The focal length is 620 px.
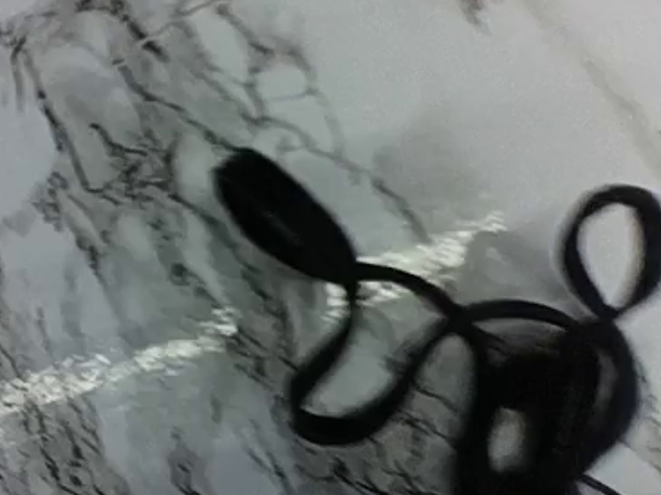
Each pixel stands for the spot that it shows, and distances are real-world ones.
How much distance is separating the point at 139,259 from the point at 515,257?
0.08 metres

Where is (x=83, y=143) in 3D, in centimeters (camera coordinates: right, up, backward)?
(-5.4, 2.3, -12.9)

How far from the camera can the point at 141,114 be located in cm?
13.0

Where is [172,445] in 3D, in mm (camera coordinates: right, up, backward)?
(-33, -42, -125)

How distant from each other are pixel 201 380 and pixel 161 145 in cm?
5.1

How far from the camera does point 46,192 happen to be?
0.13 m

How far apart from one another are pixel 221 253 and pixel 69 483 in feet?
0.20

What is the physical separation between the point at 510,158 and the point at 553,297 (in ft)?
0.11

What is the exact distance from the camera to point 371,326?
131 mm

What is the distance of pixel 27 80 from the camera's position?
129 mm

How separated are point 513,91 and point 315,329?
71 millimetres

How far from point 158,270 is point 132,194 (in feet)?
0.06

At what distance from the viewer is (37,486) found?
12.1 centimetres

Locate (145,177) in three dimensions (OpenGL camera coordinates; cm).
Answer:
(-4.0, 1.5, -12.9)

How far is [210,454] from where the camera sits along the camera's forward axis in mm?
126

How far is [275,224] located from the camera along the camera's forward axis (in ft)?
0.43

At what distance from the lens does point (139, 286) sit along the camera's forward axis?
127mm

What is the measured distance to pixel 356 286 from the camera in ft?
0.43
